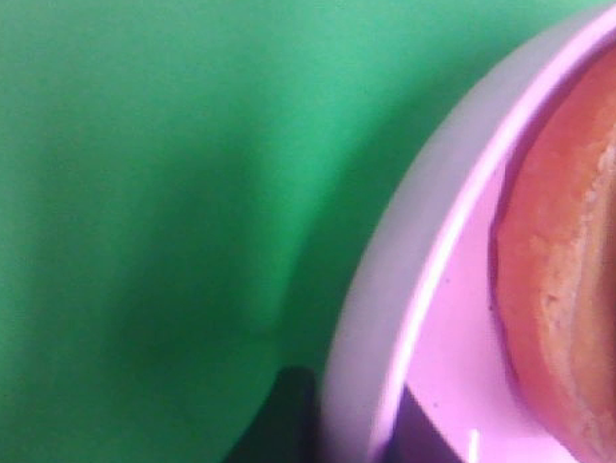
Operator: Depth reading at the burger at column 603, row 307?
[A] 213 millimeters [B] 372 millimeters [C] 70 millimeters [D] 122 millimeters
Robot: [D] 122 millimeters
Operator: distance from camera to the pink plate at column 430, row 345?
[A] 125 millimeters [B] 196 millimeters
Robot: [A] 125 millimeters
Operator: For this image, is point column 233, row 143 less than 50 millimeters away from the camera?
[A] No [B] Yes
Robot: [A] No
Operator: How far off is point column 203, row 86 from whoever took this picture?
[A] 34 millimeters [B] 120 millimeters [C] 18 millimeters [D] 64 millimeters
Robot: [B] 120 millimeters
